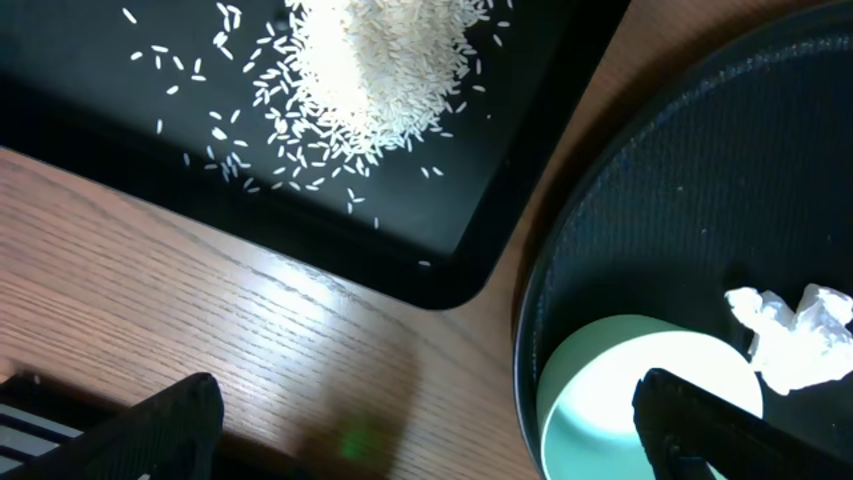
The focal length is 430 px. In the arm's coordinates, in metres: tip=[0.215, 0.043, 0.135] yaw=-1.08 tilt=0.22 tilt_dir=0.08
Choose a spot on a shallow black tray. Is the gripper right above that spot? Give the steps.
Shallow black tray: pixel (84, 100)
Where the gripper would land: (404, 234)
Offset right in the picture ≈ -0.153 m
Offset up in the picture ≈ 0.068 m
Picture right, in the arm's axes = (cos(yaw), sin(yaw)) = (cos(-1.08), sin(-1.08)) = (0.471, -0.882)
Picture up, in the arm's axes = (-sin(yaw), cos(yaw)) = (0.882, 0.471)
Move = offset right × picture right + offset up × picture up = -0.153 × (0.471, -0.882) + 0.068 × (0.882, 0.471) = (-0.012, 0.167) m
New position = tip + move = (0.215, 0.043) + (-0.012, 0.167) = (0.203, 0.210) m
Distance to move = √((-0.012)² + 0.167²) = 0.167 m
Lined up (within 0.02 m)? 0.167 ≥ 0.02, so no
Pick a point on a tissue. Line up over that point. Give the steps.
Tissue: pixel (801, 348)
Where the gripper would land: (404, 234)
Offset right in the picture ≈ 0.231 m
Offset up in the picture ≈ -0.066 m
Picture right, in the arm's axes = (cos(yaw), sin(yaw)) = (cos(-1.08), sin(-1.08)) = (0.471, -0.882)
Picture up, in the arm's axes = (-sin(yaw), cos(yaw)) = (0.882, 0.471)
Move = offset right × picture right + offset up × picture up = 0.231 × (0.471, -0.882) + (-0.066) × (0.882, 0.471) = (0.051, -0.235) m
New position = tip + move = (0.215, 0.043) + (0.051, -0.235) = (0.266, -0.192) m
Distance to move = √(0.051² + (-0.235)²) = 0.240 m
Already lined up (within 0.02 m)? 0.240 ≥ 0.02, so no
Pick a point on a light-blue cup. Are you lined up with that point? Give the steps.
Light-blue cup: pixel (603, 459)
Where the gripper would land: (404, 234)
Offset right in the picture ≈ 0.117 m
Offset up in the picture ≈ -0.133 m
Picture right, in the arm's axes = (cos(yaw), sin(yaw)) = (cos(-1.08), sin(-1.08)) = (0.471, -0.882)
Picture up, in the arm's axes = (-sin(yaw), cos(yaw)) = (0.882, 0.471)
Move = offset right × picture right + offset up × picture up = 0.117 × (0.471, -0.882) + (-0.133) × (0.882, 0.471) = (-0.062, -0.166) m
New position = tip + move = (0.215, 0.043) + (-0.062, -0.166) = (0.153, -0.123) m
Distance to move = √((-0.062)² + (-0.166)²) = 0.177 m
Lined up (within 0.02 m)? 0.177 ≥ 0.02, so no
